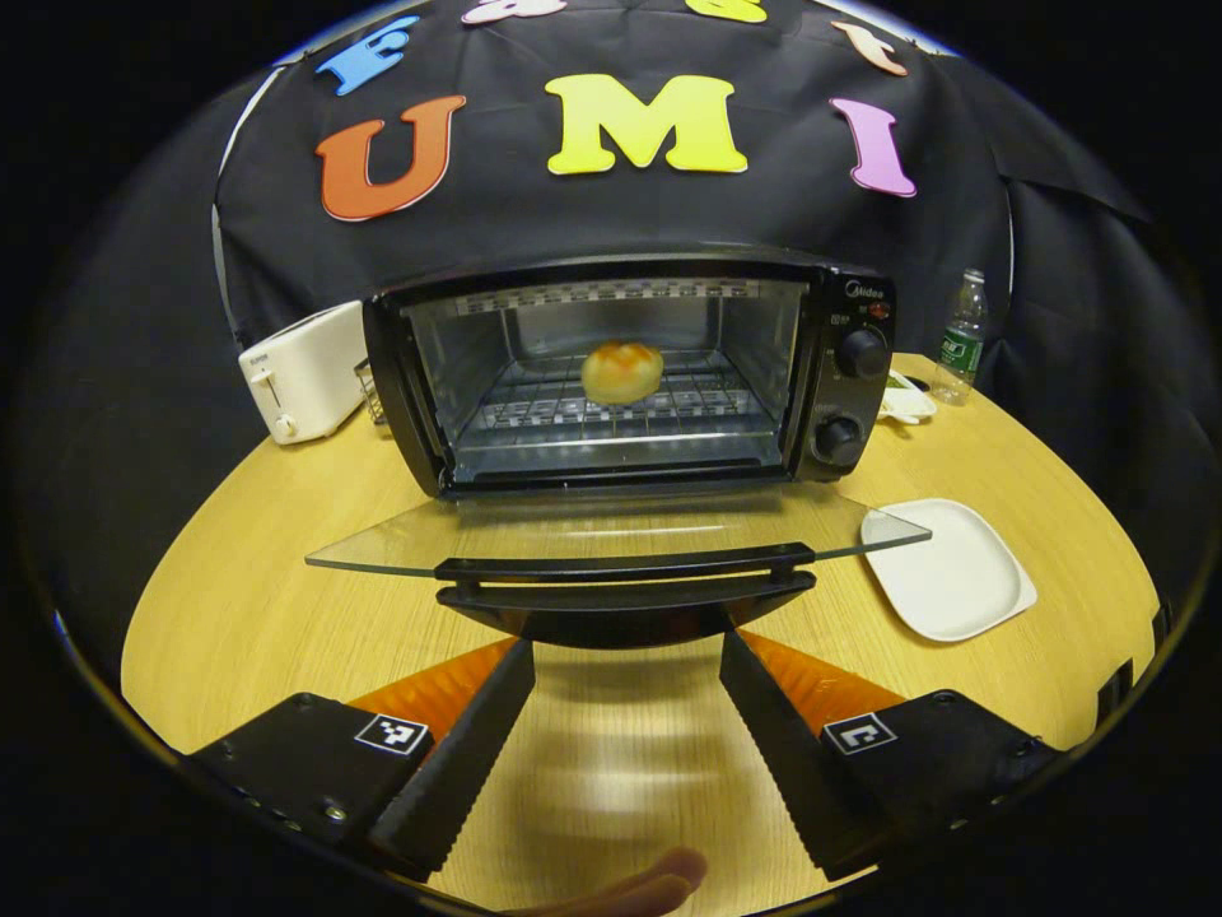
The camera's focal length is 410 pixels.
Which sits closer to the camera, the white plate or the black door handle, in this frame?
black door handle
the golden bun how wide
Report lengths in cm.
6.1
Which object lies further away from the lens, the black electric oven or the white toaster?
white toaster
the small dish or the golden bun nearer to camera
golden bun
